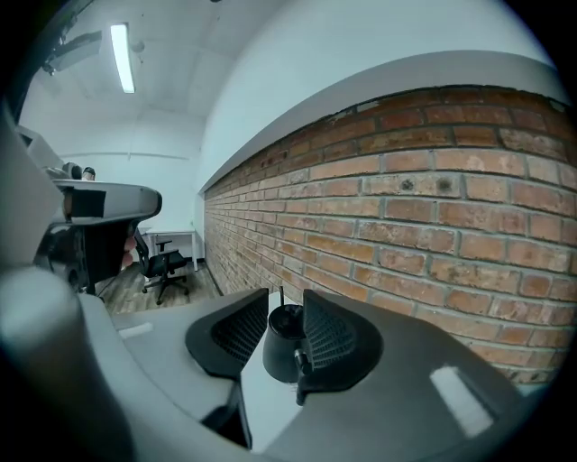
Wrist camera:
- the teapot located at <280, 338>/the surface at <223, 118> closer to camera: The teapot located at <280, 338>
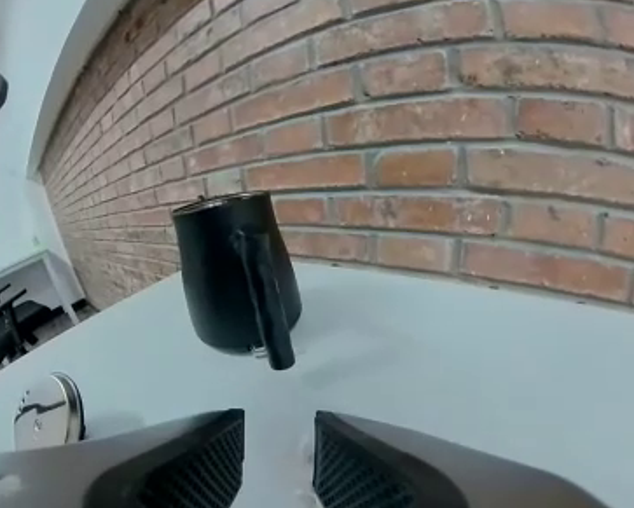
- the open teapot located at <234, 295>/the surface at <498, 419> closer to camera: The surface at <498, 419>
